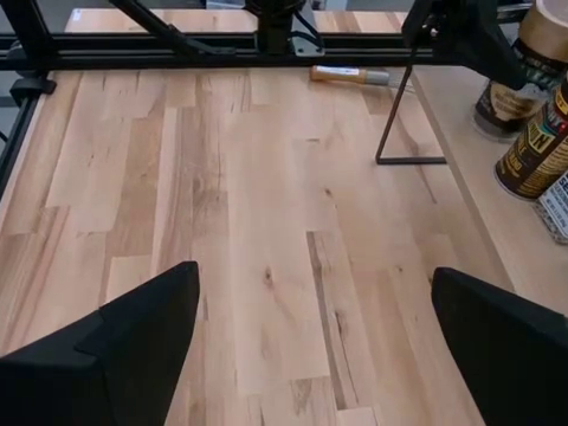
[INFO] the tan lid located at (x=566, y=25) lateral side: Right
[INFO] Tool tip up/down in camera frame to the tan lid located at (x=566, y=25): Up
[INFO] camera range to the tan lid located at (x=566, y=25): 0.274 m
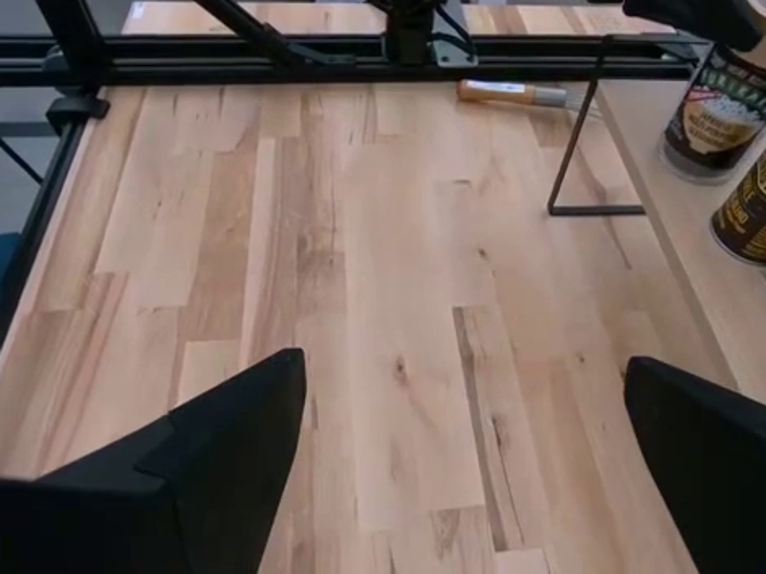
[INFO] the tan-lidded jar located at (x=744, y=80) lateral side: Right
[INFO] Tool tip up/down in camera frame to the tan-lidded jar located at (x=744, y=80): Up
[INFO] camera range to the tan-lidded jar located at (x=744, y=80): 0.304 m
